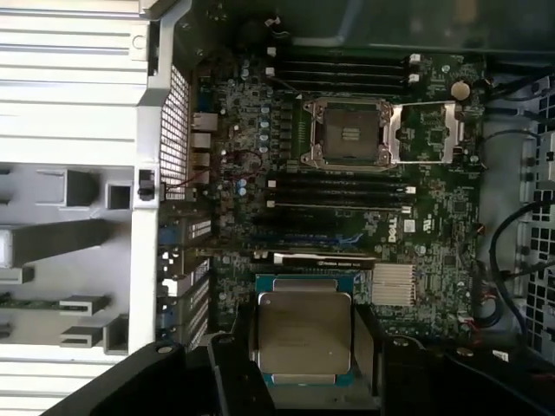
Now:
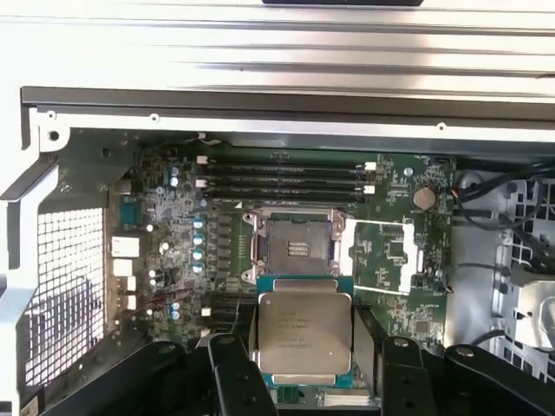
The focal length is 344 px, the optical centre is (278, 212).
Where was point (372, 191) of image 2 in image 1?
[416, 79]
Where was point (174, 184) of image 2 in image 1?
[245, 75]
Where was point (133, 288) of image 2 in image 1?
[207, 164]
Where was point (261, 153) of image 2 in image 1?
[319, 51]
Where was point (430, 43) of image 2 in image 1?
out of view
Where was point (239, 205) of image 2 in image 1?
[299, 96]
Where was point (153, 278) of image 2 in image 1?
[224, 156]
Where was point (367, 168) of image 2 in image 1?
[412, 60]
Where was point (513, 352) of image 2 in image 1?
[541, 228]
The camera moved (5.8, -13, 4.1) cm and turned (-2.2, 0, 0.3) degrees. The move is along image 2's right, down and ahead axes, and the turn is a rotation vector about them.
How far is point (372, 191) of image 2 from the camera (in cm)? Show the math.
Same point in image 1: (416, 79)
Lens distortion: small
With the camera's turn undone = (416, 79) rotated by (2.2, 0, -0.3) degrees = (417, 63)
Shift in y = 63 - 191 = -128 px
Pixels from centre = 63 - 212 = -149 px
Depth = (focal length × move down - pixels from centre × move ahead) / shift = (344 × (-13) - (-149) × 4.1) / (-128) = (-4472 - (-610.9)) / (-128) = -3861.1 / (-128) = 30.2 cm
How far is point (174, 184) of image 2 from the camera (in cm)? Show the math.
Same point in image 1: (245, 75)
Lens distortion: small
With the camera's turn undone = (245, 75) rotated by (2.2, 0, -0.3) degrees = (244, 60)
Shift in y = 60 - 184 = -124 px
Pixels from centre = 60 - 212 = -152 px
Depth = (focal length × move down - pixels from centre × move ahead) / shift = (344 × (-13) - (-152) × 4.1) / (-124) = (-4472 - (-623.2)) / (-124) = -3848.8 / (-124) = 31.0 cm
